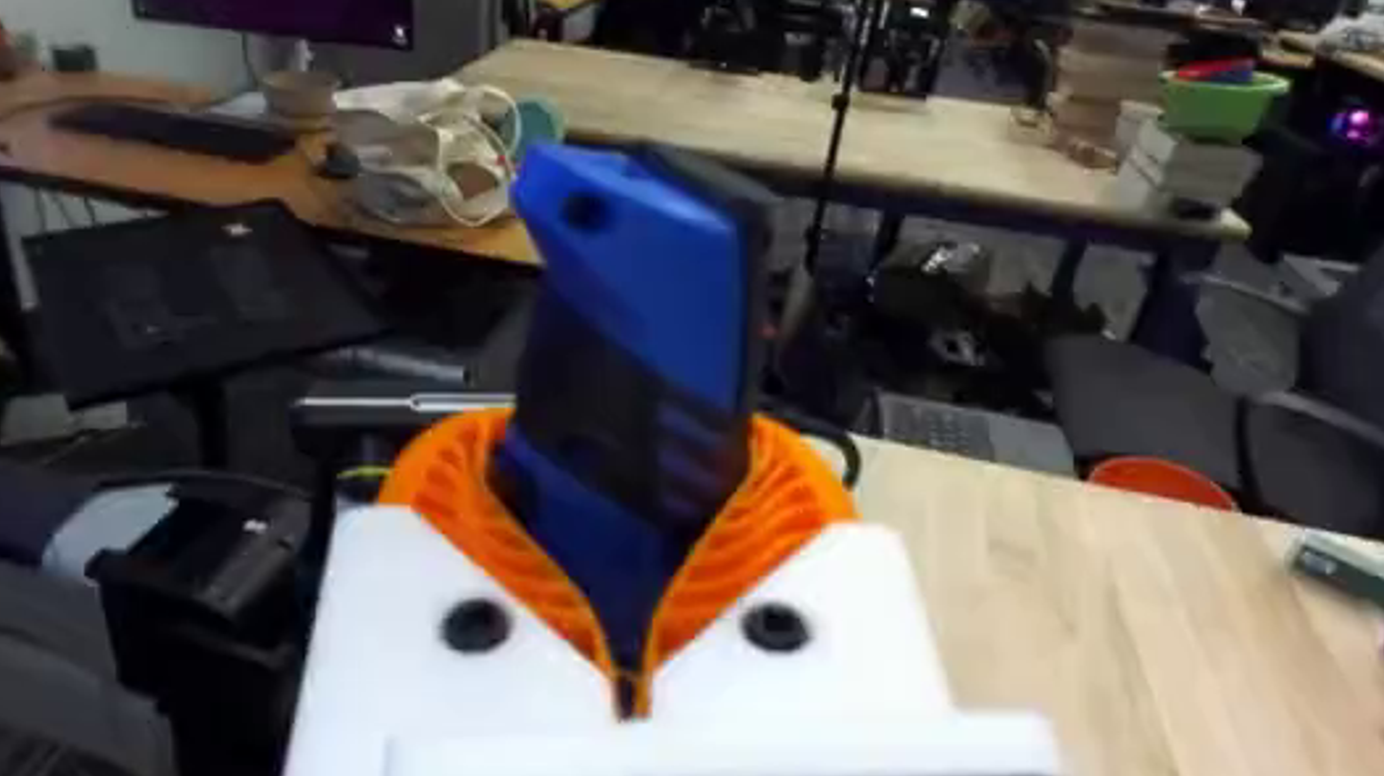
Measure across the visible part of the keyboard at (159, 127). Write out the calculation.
Real size ≈ 42.1 cm
Endpoints: (62, 111), (293, 149)
Size in the image = √((293 - 62)² + (149 - 111)²) = 234 px
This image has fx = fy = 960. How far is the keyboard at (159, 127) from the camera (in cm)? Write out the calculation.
Distance = focal length · real size / size in the image = 960 · 42.1 / 234 = 172.7 cm
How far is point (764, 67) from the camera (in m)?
2.897
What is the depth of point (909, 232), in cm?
323.3
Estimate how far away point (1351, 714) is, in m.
0.666
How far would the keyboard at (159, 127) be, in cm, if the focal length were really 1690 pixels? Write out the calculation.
Distance = focal length · real size / size in the image = 1690 · 42.1 / 234 = 304.1 cm
